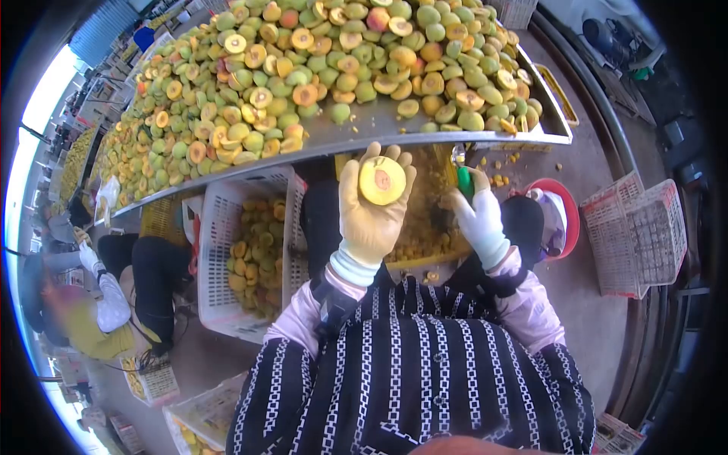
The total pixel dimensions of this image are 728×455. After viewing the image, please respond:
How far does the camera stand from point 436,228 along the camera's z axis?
713mm

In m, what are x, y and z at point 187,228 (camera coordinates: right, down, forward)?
(-0.675, 0.000, 0.720)

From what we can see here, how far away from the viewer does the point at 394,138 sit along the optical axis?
0.460 meters

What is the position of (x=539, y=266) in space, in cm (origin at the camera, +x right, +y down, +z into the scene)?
(75.0, 16.1, 75.8)

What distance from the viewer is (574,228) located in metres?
0.522

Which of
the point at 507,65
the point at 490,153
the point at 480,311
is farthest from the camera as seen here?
the point at 490,153

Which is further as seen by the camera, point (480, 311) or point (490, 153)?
point (490, 153)

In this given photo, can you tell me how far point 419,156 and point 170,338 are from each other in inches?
52.21

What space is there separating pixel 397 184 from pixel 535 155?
1.018 metres

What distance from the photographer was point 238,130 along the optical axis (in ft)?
1.570

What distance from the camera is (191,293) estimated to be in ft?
2.841

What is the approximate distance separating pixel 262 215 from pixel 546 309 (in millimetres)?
938

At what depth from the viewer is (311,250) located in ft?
1.577

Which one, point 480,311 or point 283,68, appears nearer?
point 480,311

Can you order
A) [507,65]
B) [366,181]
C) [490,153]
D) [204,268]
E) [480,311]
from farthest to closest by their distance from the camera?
[490,153]
[204,268]
[507,65]
[480,311]
[366,181]

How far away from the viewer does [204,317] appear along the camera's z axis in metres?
0.612

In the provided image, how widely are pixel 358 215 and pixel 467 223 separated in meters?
0.150

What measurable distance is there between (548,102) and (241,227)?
46.92 inches

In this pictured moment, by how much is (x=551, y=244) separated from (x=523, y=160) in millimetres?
547

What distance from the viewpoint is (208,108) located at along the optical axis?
47.0cm

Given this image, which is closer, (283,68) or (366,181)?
(366,181)

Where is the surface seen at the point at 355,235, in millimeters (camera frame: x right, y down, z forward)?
(-7, 8, 279)

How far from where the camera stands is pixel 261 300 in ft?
2.626
